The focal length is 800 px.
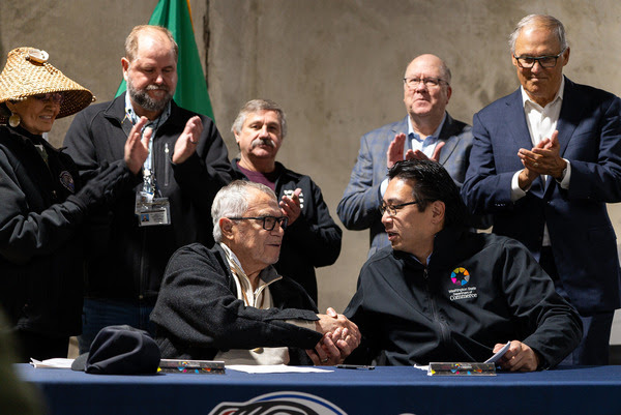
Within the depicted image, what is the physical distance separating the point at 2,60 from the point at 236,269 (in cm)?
351

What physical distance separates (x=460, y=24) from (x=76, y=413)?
5.25m

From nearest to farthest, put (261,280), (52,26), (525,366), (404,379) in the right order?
1. (404,379)
2. (525,366)
3. (261,280)
4. (52,26)

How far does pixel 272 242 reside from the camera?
2.99m

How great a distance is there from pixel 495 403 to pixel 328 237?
1953 mm

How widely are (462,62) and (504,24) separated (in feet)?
1.45

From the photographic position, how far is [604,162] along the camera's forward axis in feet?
10.7

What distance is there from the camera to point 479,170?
341 centimetres

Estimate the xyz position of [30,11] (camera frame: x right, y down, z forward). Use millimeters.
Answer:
(-2008, -1403, 5719)

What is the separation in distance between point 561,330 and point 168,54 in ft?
6.72

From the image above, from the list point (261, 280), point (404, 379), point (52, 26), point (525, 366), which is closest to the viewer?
point (404, 379)

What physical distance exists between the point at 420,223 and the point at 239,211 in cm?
69

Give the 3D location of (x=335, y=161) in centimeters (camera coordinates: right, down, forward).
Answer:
(20, -36, 635)

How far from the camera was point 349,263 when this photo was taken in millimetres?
6227

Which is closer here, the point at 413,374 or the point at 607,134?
the point at 413,374

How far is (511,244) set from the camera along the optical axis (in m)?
2.93

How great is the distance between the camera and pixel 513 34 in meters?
3.39

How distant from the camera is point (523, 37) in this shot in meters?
3.34

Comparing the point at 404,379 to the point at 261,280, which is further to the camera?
the point at 261,280

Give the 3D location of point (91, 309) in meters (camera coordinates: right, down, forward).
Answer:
(-0.89, 0.42, 3.25)

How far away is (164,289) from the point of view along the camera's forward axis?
2.71 metres

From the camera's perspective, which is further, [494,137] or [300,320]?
[494,137]

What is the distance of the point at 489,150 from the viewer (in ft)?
11.3
